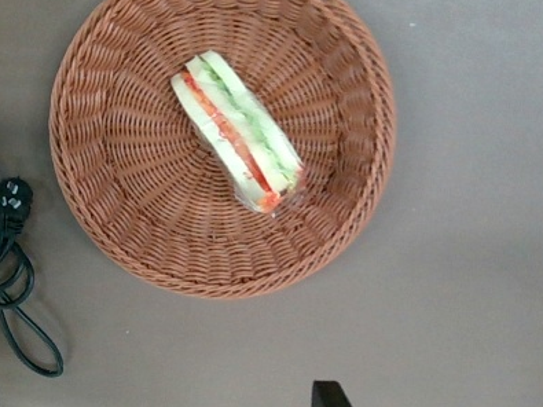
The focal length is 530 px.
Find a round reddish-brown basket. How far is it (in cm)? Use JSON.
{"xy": [147, 190], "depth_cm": 51.4}
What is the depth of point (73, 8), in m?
0.481
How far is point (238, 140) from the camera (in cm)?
40.7
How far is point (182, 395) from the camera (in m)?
0.597
